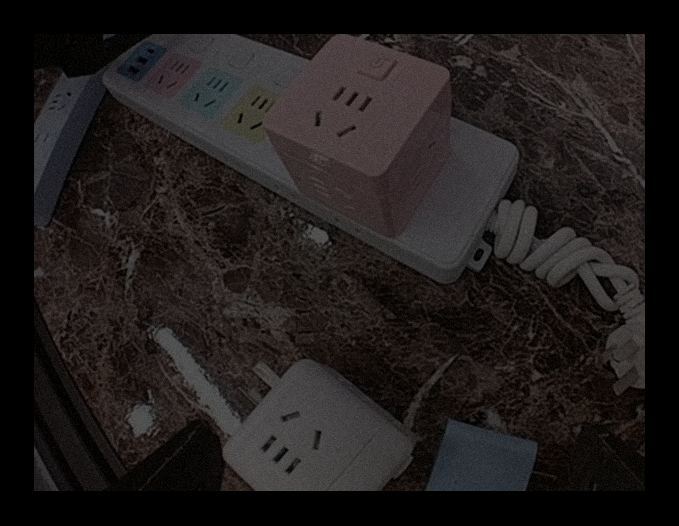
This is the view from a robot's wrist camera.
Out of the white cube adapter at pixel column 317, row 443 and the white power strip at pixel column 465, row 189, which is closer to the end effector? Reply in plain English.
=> the white cube adapter
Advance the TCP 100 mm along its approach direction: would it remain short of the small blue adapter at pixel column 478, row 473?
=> Nope.
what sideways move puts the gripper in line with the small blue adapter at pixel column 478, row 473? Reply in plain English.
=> 34 mm right to line up with the small blue adapter at pixel column 478, row 473.
